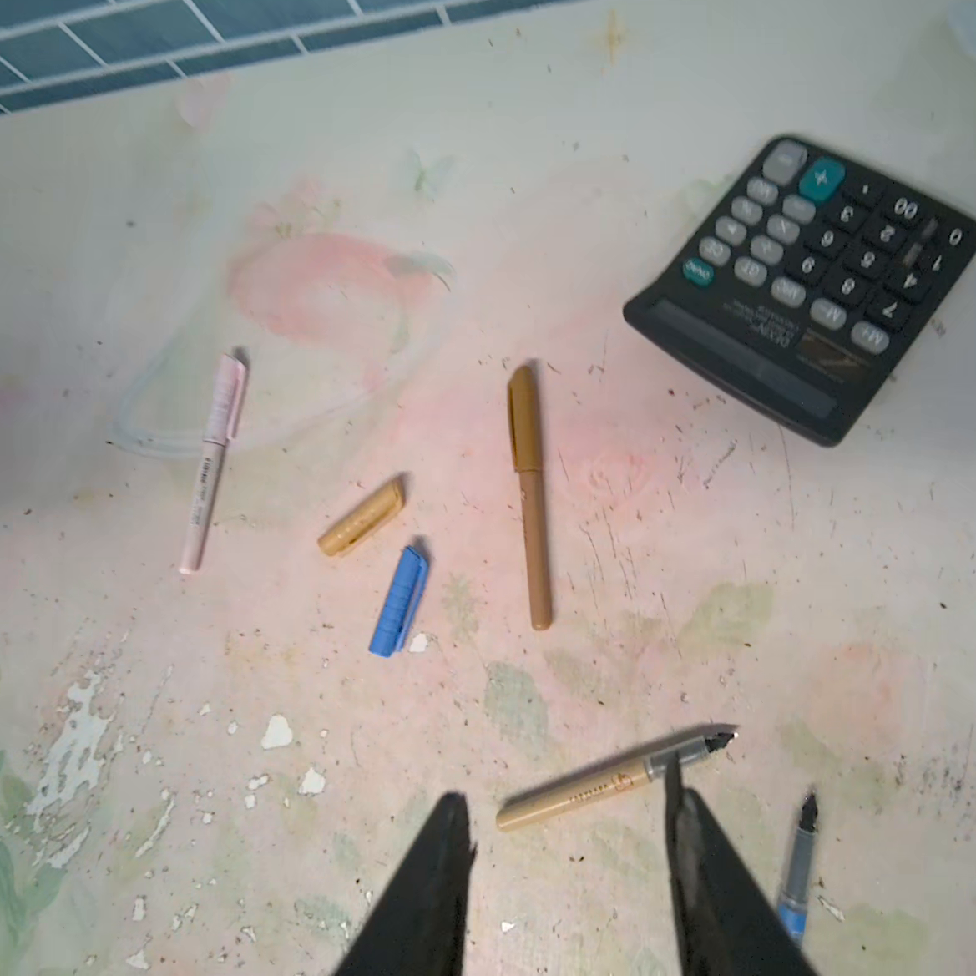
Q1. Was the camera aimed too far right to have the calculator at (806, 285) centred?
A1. No.

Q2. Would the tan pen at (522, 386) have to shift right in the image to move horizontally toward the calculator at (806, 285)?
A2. Yes.

